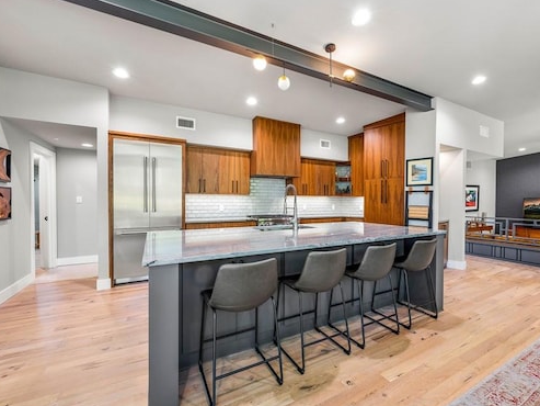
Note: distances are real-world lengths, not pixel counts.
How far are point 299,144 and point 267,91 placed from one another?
173 cm

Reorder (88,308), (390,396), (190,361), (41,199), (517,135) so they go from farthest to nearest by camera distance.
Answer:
(517,135) → (41,199) → (88,308) → (190,361) → (390,396)

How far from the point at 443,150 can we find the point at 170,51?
15.7 feet

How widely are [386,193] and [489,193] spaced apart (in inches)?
267

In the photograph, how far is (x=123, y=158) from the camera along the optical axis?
395 cm

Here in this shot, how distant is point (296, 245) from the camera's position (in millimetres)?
1953

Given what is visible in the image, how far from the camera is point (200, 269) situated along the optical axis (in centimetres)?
198

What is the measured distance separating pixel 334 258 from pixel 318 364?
0.84 meters

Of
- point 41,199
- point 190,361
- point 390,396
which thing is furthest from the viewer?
point 41,199

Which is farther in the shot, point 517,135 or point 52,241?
point 517,135

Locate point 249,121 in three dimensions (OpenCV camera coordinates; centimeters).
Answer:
(-38, -159, 513)

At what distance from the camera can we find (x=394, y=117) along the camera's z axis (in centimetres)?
475

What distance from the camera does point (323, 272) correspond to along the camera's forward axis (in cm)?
195

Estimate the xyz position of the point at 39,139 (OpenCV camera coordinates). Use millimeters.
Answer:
(-3627, -997, 4387)

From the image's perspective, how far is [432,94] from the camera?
4032 millimetres

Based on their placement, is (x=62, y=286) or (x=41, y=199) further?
(x=41, y=199)

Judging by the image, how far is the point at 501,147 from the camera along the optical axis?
17.1ft

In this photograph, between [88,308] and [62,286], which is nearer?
[88,308]

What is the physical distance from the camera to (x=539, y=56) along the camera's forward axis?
9.59 feet

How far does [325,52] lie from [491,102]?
11.5 ft

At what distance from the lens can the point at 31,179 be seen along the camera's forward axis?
4054mm

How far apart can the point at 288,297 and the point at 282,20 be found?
257cm

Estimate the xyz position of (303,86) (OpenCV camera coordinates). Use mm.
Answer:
(502, -1660, 3694)
